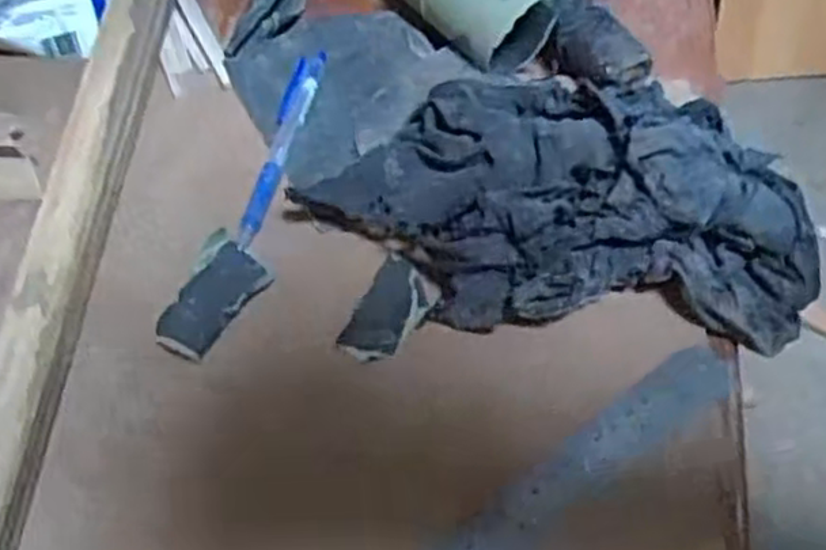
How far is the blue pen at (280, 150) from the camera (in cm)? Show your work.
Edges: (317, 54), (240, 246)
True span across the line of sight ≈ 11.3 cm
Span in the image = √((317 − 240)² + (246 − 54)²) = 207 px
Focal length ≈ 870 px
Distance from the camera = focal length × true span / span in the image = 870 × 11.3 / 207 = 47.5 cm
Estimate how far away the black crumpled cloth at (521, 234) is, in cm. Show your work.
Edges: (285, 190), (816, 231)
True span across the line of sight ≈ 26.5 cm
Span in the image = √((816 − 285)² + (231 − 190)²) = 533 px
Distance from the camera = focal length × true span / span in the image = 870 × 26.5 / 533 = 43.3 cm
